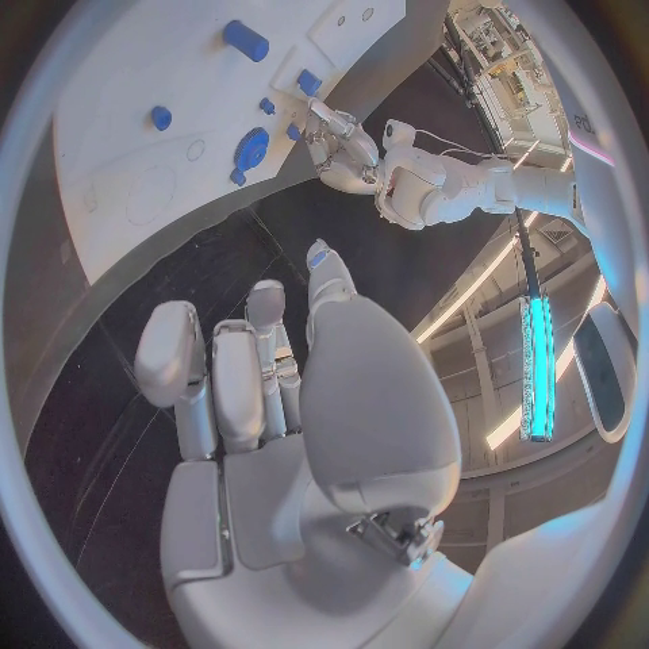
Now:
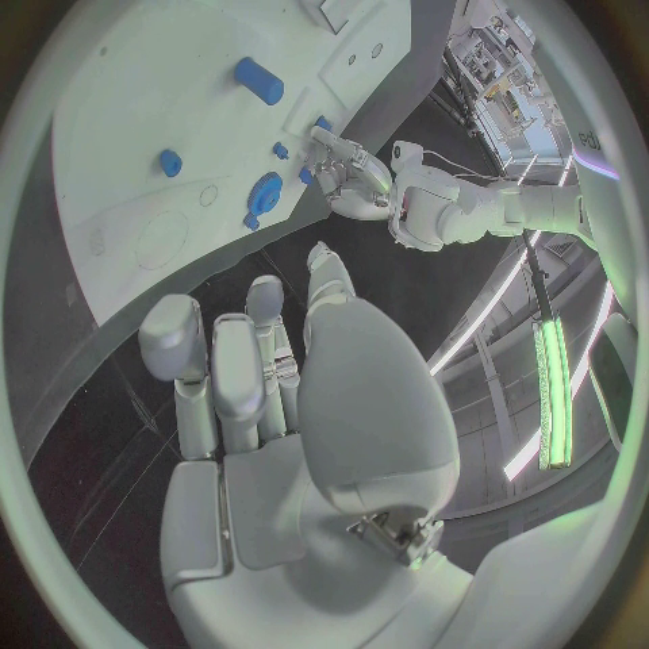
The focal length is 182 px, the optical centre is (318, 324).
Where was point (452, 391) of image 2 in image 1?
[439, 359]
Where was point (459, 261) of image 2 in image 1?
[450, 231]
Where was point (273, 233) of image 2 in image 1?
[260, 190]
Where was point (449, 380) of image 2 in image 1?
[436, 349]
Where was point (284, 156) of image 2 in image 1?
[271, 111]
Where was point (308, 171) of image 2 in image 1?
[296, 127]
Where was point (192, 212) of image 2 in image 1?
[180, 167]
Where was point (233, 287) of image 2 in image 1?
[222, 247]
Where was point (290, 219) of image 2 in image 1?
[277, 177]
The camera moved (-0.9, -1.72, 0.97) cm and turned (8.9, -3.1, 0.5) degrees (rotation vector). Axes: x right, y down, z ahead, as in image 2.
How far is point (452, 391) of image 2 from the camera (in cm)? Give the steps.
Match in image 1: (439, 359)
Lens distortion: too large to triangulate
Depth by eye ≈ 216.2 cm
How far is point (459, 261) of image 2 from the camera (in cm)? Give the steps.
Match in image 1: (450, 231)
Lens distortion: too large to triangulate
Depth by eye ≈ 95.6 cm
